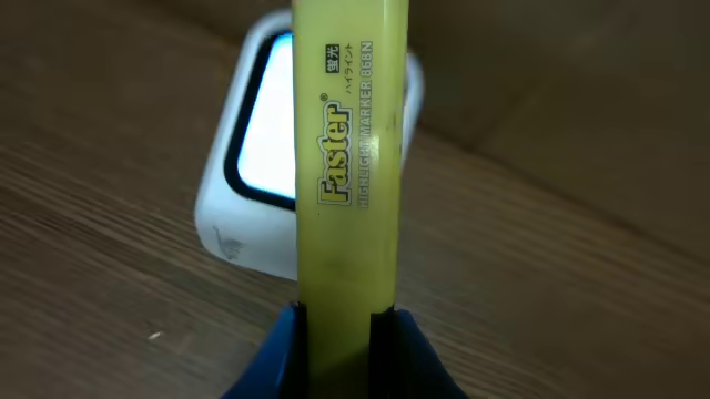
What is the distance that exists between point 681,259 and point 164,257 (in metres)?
0.35

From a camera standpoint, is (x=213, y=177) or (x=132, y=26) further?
(x=132, y=26)

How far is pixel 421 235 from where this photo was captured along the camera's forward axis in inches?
9.26

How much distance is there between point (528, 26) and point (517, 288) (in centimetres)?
15.6

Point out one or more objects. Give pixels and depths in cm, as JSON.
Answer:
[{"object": "yellow highlighter", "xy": [346, 166], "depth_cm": 7.9}, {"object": "white barcode scanner", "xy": [251, 216], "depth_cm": 17.3}]

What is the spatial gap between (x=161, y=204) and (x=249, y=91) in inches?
3.68

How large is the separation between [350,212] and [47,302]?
0.667ft

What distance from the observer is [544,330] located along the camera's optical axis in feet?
0.74

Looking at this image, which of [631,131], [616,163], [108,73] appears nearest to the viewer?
[631,131]

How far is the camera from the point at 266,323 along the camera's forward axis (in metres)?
0.20

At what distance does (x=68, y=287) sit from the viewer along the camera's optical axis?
194 mm

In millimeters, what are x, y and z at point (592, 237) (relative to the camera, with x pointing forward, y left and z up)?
(254, -171, -28)

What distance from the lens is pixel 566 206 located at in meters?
0.26

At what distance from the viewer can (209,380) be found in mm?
190

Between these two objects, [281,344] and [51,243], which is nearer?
[281,344]

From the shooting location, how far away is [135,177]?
8.64 inches

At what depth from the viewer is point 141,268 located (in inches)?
8.00

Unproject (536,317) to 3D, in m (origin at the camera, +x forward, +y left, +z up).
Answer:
(0.229, -0.118, -0.076)
